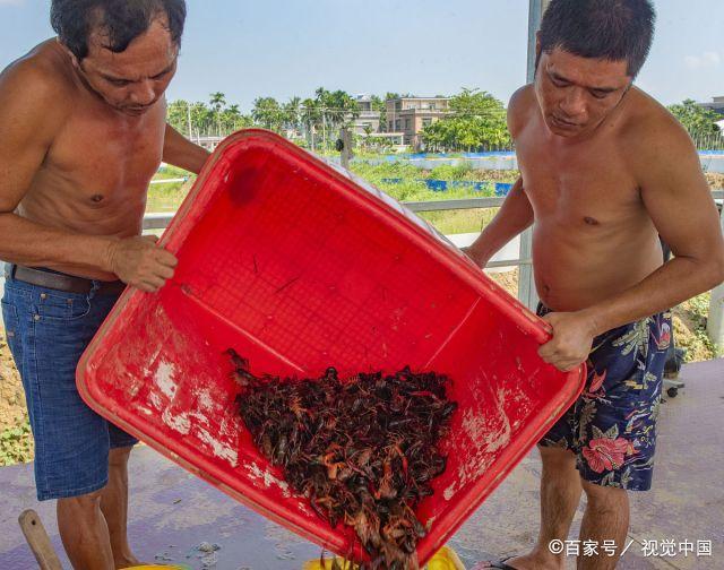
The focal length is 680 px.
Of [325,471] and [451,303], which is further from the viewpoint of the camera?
[451,303]

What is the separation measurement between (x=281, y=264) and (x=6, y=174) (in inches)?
34.7

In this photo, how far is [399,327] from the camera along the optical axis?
2.38m

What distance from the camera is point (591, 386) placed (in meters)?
2.19

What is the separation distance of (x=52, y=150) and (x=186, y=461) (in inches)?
37.8

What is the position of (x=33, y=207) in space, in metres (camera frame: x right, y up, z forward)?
(-0.98, 0.23, 2.01)

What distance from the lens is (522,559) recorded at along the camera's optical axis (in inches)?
101

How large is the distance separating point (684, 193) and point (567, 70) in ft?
1.56

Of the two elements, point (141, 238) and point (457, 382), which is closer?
point (141, 238)

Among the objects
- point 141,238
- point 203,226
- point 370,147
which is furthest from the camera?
point 370,147

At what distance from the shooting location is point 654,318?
2182 millimetres

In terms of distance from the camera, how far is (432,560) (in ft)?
7.04

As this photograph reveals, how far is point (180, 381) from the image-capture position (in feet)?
6.54

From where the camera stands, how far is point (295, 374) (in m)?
2.38

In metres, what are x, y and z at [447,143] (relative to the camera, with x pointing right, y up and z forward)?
(1.49, 2.48, 11.83)

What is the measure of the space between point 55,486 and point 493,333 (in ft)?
4.57

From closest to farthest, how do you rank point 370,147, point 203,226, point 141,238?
point 141,238 → point 203,226 → point 370,147

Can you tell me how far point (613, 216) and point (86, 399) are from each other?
61.7 inches

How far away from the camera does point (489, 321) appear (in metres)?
2.18

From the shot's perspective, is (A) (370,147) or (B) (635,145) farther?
(A) (370,147)

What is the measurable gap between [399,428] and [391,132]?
1179 cm

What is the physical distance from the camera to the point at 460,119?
36.8 feet

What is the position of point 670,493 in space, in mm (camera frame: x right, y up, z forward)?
(1442, -976, 3160)
